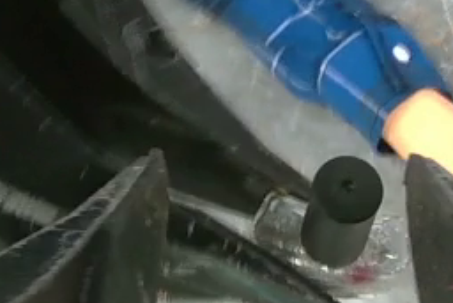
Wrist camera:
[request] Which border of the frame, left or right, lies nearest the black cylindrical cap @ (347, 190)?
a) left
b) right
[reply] b
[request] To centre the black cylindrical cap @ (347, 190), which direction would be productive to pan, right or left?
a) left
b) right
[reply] b
